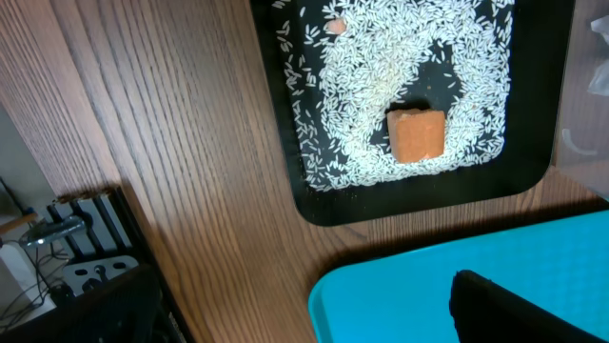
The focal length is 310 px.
<question>To reach the black tray located at (x=501, y=177), which vertical direction in the picture must the small orange food cube located at (x=415, y=125) travel?</question>
<answer>down</answer>
<question>Is the small orange food cube located at (x=415, y=125) narrow enough to go between the gripper's fingers at their full opening of 0.09 m? (Y/N)</question>
<answer>Y</answer>
<question>Does the small orange food cube located at (x=415, y=125) have to move left or right to be centred horizontally in the picture?</question>
<answer>left</answer>
